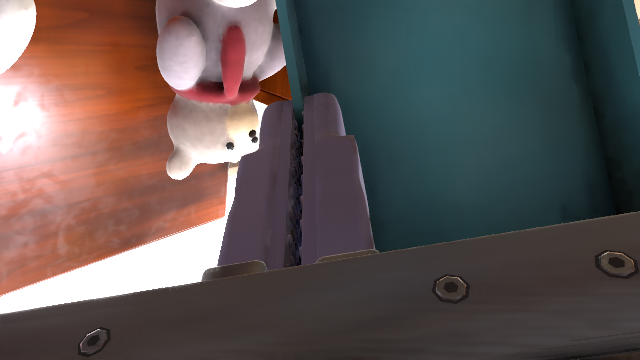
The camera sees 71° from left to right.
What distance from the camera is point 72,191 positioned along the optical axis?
552 mm

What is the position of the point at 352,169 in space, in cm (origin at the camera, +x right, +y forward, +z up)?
(0.8, 10.7, 0.2)

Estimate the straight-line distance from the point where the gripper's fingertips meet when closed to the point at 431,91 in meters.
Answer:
0.049

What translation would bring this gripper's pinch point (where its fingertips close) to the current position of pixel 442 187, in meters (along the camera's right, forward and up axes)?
(0.049, 0.010, -0.022)

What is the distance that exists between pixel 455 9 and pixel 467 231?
8.1 cm

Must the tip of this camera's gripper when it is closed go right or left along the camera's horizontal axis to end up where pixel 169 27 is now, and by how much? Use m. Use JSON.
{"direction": "left", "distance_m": 0.137}

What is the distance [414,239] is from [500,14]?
8.7cm

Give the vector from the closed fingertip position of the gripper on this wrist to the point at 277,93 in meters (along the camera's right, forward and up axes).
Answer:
(-0.055, 0.485, 0.103)

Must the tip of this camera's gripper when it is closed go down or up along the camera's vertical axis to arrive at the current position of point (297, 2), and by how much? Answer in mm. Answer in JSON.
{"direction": "up", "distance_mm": 48}

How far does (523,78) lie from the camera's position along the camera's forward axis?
0.160 meters

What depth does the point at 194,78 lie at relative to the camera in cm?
47.1

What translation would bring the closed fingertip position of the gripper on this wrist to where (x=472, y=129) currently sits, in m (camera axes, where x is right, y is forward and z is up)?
(0.059, 0.010, -0.001)

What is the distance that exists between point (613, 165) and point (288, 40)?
11.5cm

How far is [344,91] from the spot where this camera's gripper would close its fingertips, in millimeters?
25

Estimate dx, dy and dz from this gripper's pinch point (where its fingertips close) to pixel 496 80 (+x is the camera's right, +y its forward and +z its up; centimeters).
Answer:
(6.8, 1.0, 1.7)

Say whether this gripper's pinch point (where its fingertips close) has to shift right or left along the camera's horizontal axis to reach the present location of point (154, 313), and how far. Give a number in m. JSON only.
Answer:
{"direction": "left", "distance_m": 0.019}

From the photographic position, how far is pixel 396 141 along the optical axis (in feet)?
0.539

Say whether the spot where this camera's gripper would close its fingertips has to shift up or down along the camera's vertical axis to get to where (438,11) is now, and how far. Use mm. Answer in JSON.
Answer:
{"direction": "up", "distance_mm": 43}

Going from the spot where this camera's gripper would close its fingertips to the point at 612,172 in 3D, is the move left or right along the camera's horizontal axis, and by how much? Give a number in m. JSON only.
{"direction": "right", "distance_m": 0.104}

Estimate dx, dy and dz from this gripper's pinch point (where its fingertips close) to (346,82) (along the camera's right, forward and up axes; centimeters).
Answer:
(1.5, 1.6, 1.7)
